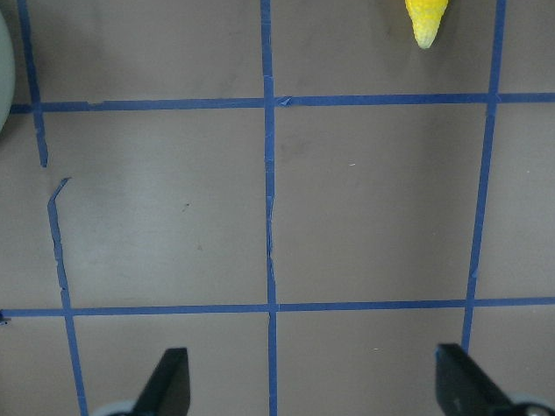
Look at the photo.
Input: How far is pixel (20, 46) from pixel (411, 176) (inches)?
Output: 16.9
Input: Give the depth of pixel (160, 327) relative to the camera. Give it in inches.
Output: 19.4
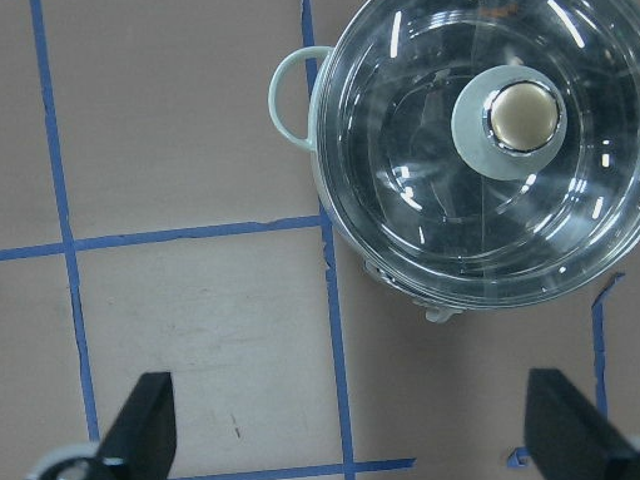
Input: How far is pixel (306, 188) from pixel (177, 138) (inches)?
Output: 4.9
Input: Give the depth of pixel (581, 36) relative to the camera. Give it in inches.
Output: 15.9
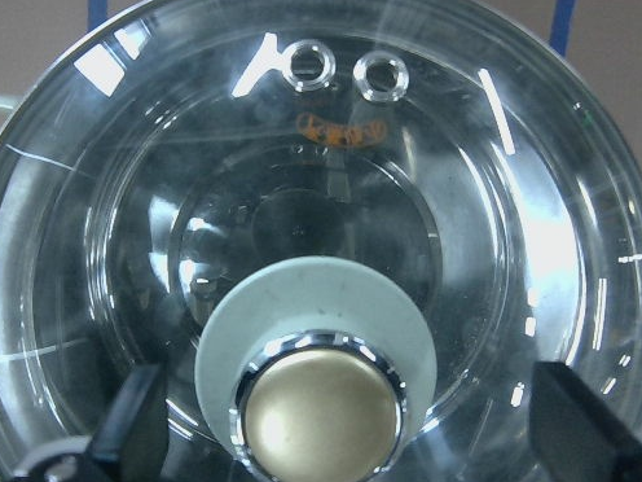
Input: How far is pixel (209, 364) from pixel (568, 34) (inches)?
Output: 10.4
Input: Give the depth of pixel (209, 364) relative to the camera. Give it in inches.
Output: 6.6
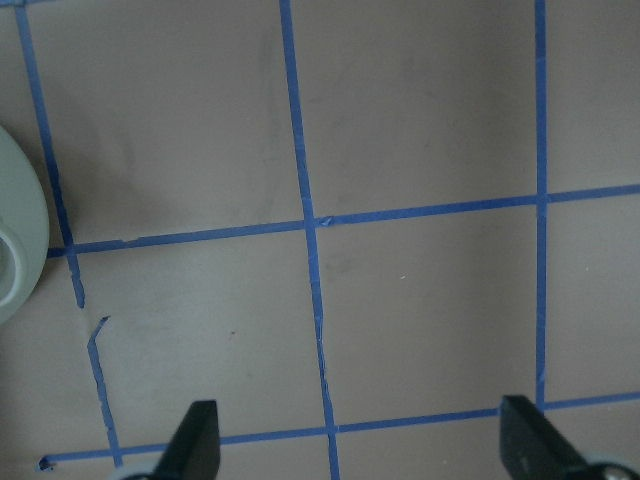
Input: How far is pixel (591, 254) from pixel (507, 209) (inches)?
Output: 4.1
Input: Give the depth of pixel (173, 265) relative to the camera. Give it in inches.
Output: 18.7
